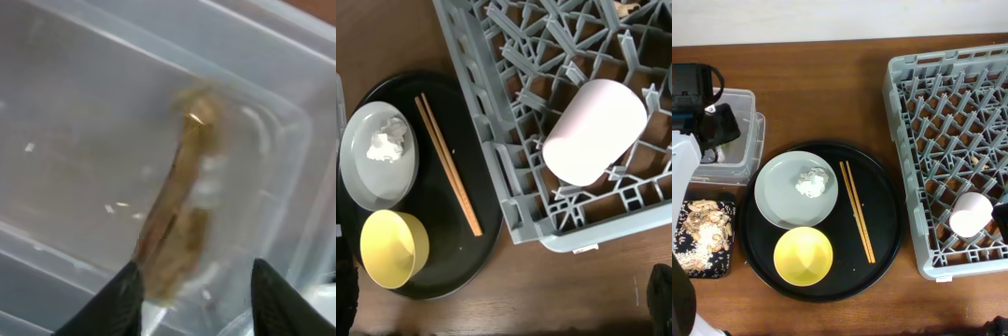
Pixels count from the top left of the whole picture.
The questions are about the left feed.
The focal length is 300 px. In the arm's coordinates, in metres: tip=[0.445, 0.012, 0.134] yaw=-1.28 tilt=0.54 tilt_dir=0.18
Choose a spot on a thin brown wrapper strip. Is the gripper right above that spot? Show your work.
Thin brown wrapper strip: at (175, 202)
Where the gripper would land: (186, 227)
Offset right in the image ≈ -0.008 m
Offset up in the image ≈ 0.019 m
Image right, in the arm's axes = (cos(yaw), sin(yaw)) = (cos(-1.28), sin(-1.28)) = (0.287, -0.958)
Image up, in the arm's axes = (-sin(yaw), cos(yaw)) = (0.958, 0.287)
Move = offset right · image right + offset up · image up = -0.008 · (0.287, -0.958) + 0.019 · (0.958, 0.287) = (0.016, 0.013) m
New position = tip + move = (0.445, 0.012) + (0.016, 0.013) = (0.461, 0.025) m
Length of the move = √(0.016² + 0.013²) = 0.021 m
Lined up (within 0.02 m)? 0.021 ≥ 0.02, so no
